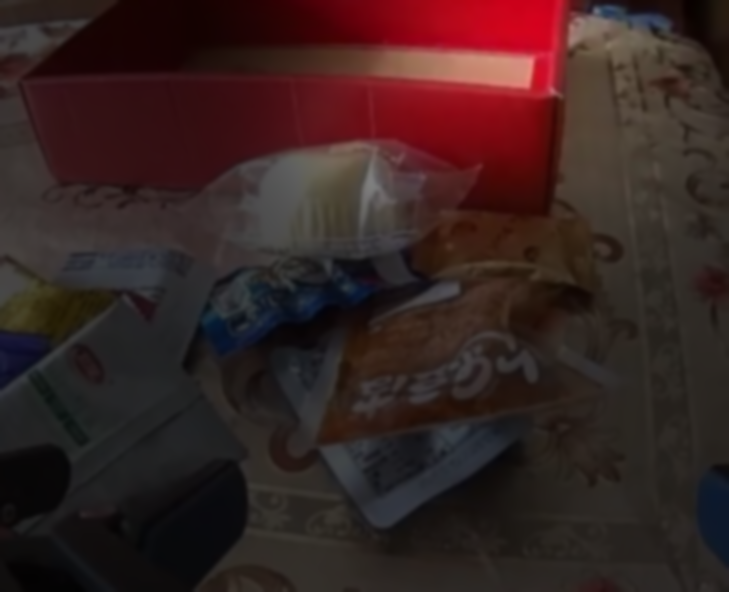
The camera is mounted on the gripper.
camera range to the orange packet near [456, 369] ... 189 mm.
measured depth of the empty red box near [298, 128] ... 303 mm.
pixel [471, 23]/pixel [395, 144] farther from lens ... Pixel [471, 23].
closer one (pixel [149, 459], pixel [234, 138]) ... Pixel [149, 459].
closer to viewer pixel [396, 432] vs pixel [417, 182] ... Pixel [396, 432].
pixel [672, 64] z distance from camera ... 400 mm.
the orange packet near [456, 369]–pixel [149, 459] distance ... 108 mm.
